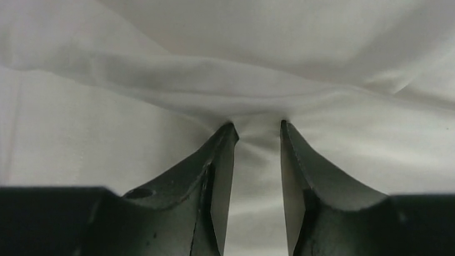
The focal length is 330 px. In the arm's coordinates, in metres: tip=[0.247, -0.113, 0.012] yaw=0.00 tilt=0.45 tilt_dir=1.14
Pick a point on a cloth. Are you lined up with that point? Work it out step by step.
Cloth: pixel (354, 15)
Spot straight below the gripper: (253, 129)
Gap right in the image ≈ 0.044 m
Gap up in the image ≈ 0.051 m
Image right, in the arm's axes = (cos(yaw), sin(yaw)) = (cos(0.00), sin(0.00)) = (1.000, 0.000)
Image up, in the arm's axes = (-sin(yaw), cos(yaw)) = (0.000, 1.000)
Move = gap right · image right + gap up · image up = 0.044 · (1.000, 0.000) + 0.051 · (0.000, 1.000) = (0.044, 0.051) m
Target = tip + move = (0.247, -0.113) + (0.044, 0.051) = (0.291, -0.062) m
Length of the move = √(0.044² + 0.051²) = 0.067 m
Lined up (within 0.02 m)? 0.067 ≥ 0.02, so no
